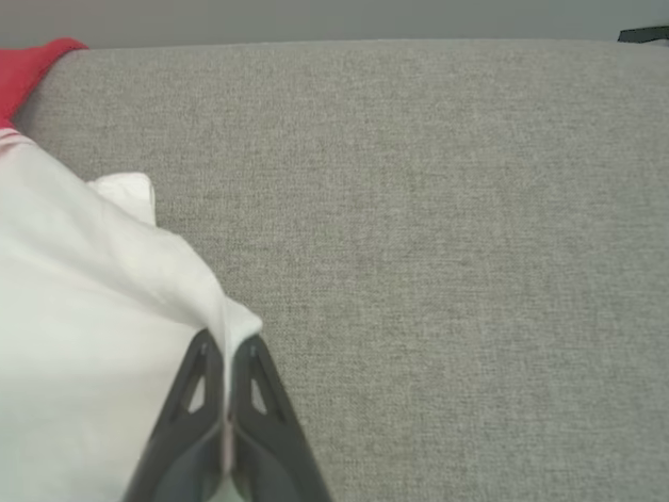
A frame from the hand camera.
the spot at (157, 316) depth value (m) = 0.122
the spot at (156, 339) depth estimate (m) = 0.119
the spot at (141, 282) depth from viewpoint (m) = 0.124
Euclidean the spot at (157, 316)–the spot at (352, 317) (m) = 0.081
the spot at (427, 150) depth estimate (m) = 0.231
